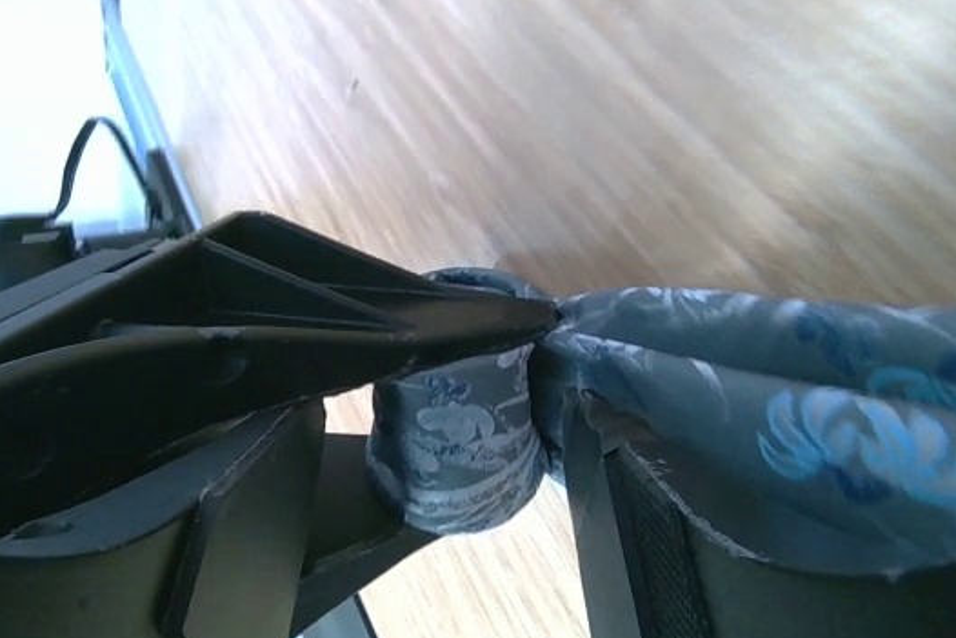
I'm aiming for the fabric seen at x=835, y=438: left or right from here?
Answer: right
